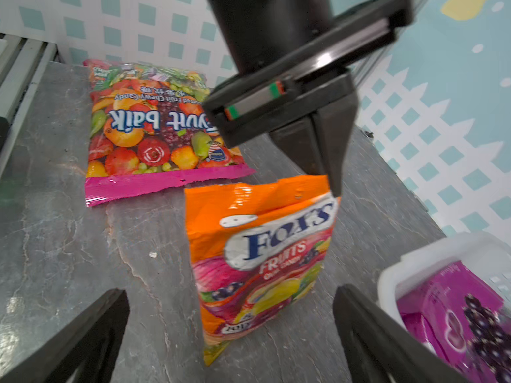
For the TCP to aim directly at the orange bag at <258, 229>, the required in-plane correction is sixteen millimetres to the right and two millimetres up.
Along the tool axis, the orange bag at <258, 229> sits beyond the tool tip by forty-six millimetres.
